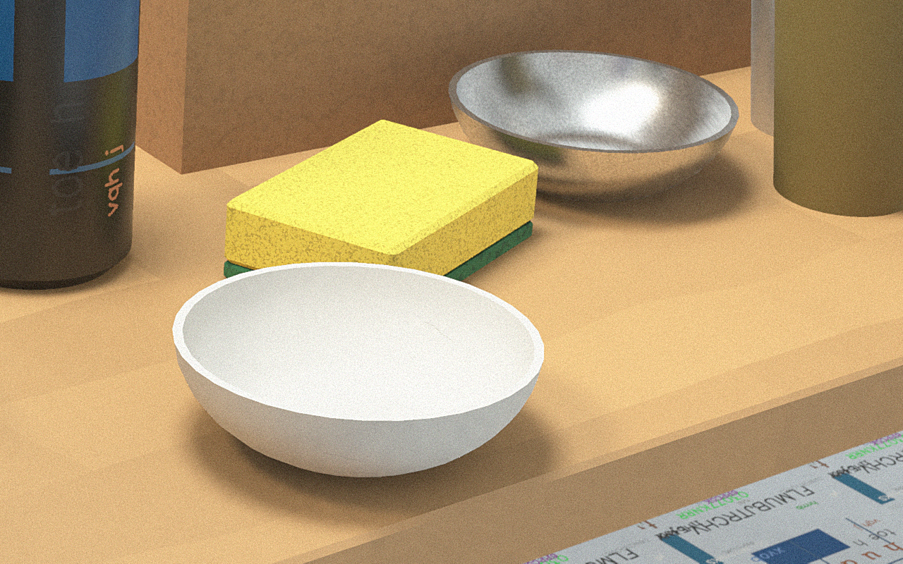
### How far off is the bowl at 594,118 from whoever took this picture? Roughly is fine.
46 inches

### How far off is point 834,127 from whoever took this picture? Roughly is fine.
44 inches

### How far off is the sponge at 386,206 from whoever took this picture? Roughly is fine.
41 inches

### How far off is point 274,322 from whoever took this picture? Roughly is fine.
38 inches

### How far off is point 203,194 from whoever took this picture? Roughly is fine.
44 inches

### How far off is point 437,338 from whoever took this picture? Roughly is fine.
38 inches

